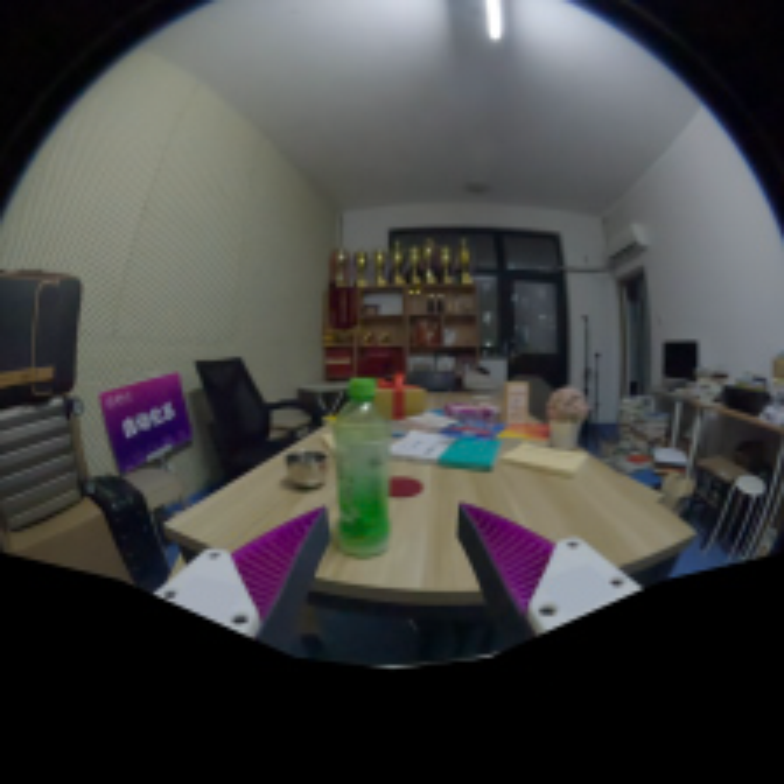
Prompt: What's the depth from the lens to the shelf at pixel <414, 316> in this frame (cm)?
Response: The camera is 353.5 cm from the shelf at pixel <414, 316>.

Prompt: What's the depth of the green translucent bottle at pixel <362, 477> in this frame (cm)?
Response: The camera is 32.4 cm from the green translucent bottle at pixel <362, 477>.

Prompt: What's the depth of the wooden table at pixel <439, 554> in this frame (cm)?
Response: The camera is 34.2 cm from the wooden table at pixel <439, 554>.

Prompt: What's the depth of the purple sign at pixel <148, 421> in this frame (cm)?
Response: The camera is 120.4 cm from the purple sign at pixel <148, 421>.

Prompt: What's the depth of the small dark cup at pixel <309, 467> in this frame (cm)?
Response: The camera is 51.8 cm from the small dark cup at pixel <309, 467>.

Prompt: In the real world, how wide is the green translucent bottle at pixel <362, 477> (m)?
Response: I'd say 0.055 m.

